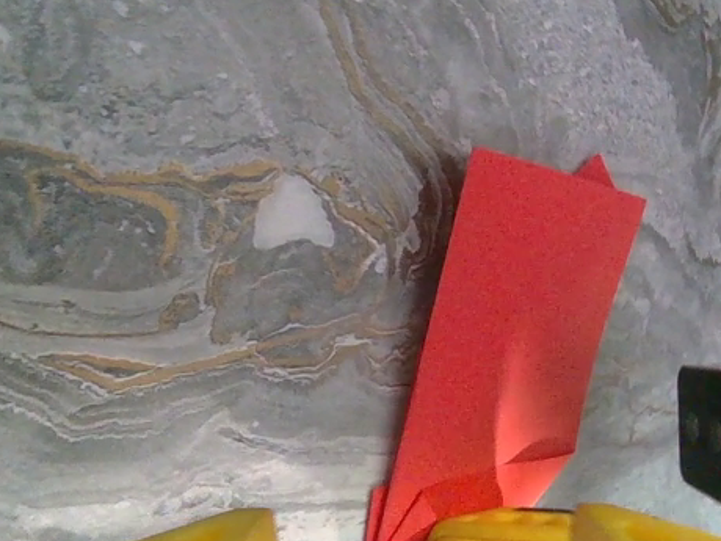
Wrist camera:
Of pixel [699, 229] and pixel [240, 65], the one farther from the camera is pixel [699, 229].
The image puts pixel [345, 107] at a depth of 15.3 cm.
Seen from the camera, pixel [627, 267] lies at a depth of 23.4 cm.
